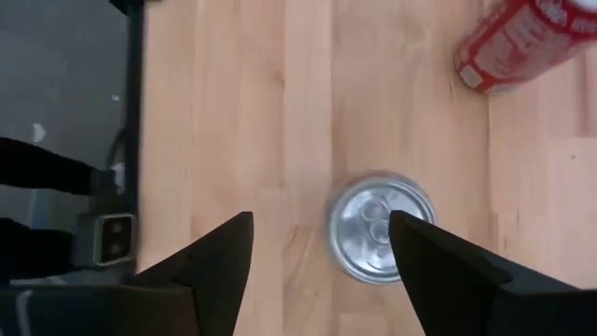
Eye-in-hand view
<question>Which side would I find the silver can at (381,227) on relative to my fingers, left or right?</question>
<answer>right</answer>
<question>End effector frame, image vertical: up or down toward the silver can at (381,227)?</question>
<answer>down</answer>
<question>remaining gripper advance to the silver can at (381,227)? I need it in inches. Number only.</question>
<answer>1.5</answer>
